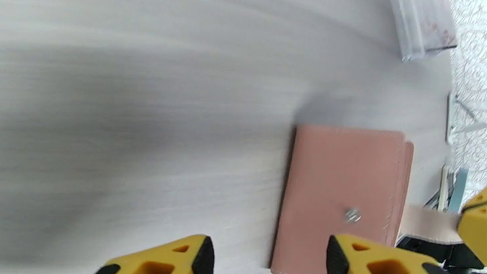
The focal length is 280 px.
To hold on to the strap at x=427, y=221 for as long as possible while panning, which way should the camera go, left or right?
right
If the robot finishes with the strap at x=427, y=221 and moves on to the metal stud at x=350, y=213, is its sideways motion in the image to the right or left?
left
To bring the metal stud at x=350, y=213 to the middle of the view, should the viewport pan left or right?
right
